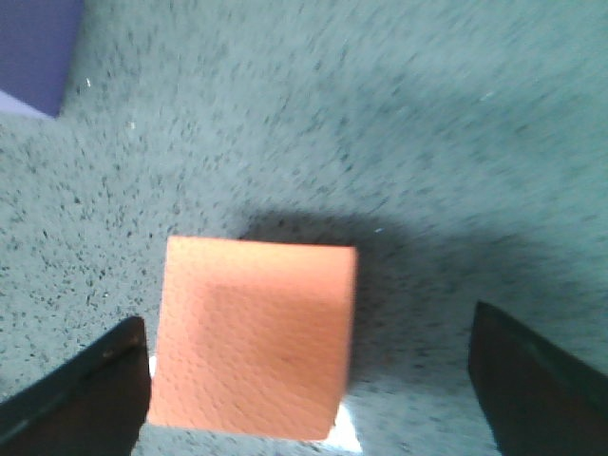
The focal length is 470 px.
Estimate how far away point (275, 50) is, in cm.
21.8
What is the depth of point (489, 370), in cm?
10.4
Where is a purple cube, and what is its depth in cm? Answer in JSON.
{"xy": [33, 53], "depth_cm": 20.0}
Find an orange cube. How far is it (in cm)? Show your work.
Pixel: (252, 336)
Endpoints: (243, 434), (264, 242)
Size in pixels = √((264 − 243)² + (434 − 242)²) = 193 px
True size ≈ 5.8 cm
Distance = focal length × true size ÷ size in pixels = 470 × 5.8 ÷ 193 = 14.1 cm
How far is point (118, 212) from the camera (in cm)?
21.8
